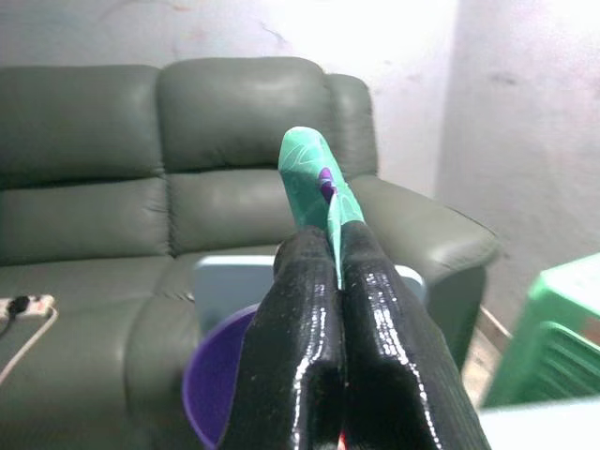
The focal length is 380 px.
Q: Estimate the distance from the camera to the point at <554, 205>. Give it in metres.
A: 0.990 m.
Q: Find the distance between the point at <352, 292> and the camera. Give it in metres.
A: 0.067 m.
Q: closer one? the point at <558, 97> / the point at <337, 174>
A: The point at <337, 174>.
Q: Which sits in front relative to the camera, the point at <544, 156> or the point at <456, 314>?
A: The point at <456, 314>.
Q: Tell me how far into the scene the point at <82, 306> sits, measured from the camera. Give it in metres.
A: 0.886 m.
